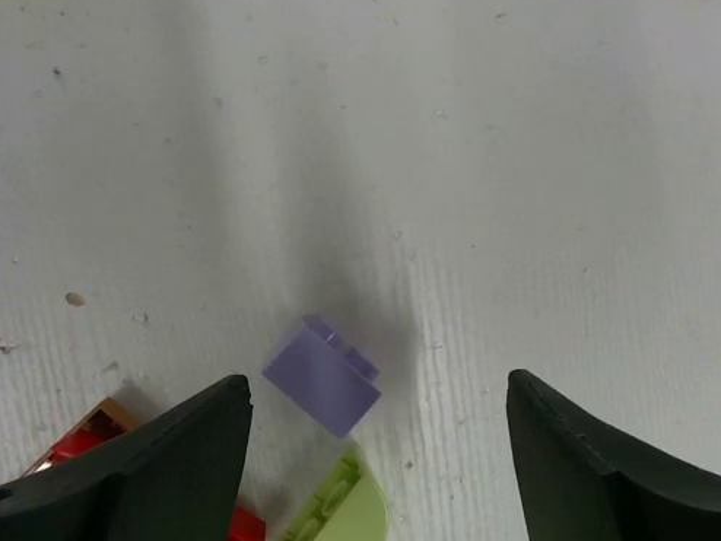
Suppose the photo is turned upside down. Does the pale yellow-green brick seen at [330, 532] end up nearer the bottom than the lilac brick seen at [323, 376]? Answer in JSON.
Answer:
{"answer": "no"}
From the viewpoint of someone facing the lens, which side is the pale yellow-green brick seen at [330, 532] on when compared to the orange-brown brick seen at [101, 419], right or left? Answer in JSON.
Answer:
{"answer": "left"}
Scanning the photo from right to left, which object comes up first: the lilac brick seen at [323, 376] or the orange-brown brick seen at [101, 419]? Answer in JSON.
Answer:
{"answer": "the lilac brick"}
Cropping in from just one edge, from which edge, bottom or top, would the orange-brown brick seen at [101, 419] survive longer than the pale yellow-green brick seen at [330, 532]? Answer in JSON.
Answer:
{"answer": "bottom"}
